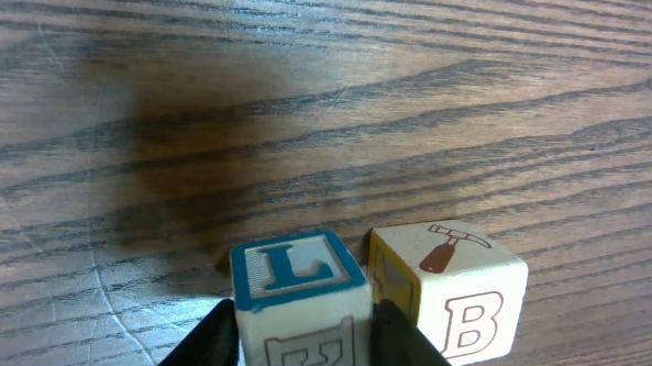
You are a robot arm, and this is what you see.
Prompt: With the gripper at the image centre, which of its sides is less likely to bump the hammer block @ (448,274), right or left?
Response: left

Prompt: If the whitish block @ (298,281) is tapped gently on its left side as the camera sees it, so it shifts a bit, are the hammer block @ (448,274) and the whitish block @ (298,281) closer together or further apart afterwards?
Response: closer together

